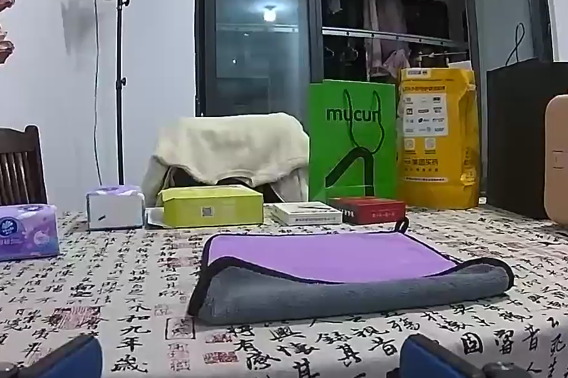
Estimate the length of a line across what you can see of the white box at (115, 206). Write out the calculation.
Real size: about 9.9 cm
Opposite edges: (86, 208), (143, 206)
Size in pixels = sqrt((143 - 86)^2 + (208 - 206)^2) = 57 px
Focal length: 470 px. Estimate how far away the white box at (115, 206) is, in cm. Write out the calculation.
Distance = focal length * real size / size in pixels = 470 * 9.9 / 57 = 81.6 cm
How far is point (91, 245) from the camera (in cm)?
66.2
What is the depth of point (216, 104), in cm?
244.2
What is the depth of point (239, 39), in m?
2.40
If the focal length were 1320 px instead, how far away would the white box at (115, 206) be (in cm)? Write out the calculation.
Distance = focal length * real size / size in pixels = 1320 * 9.9 / 57 = 229.3 cm
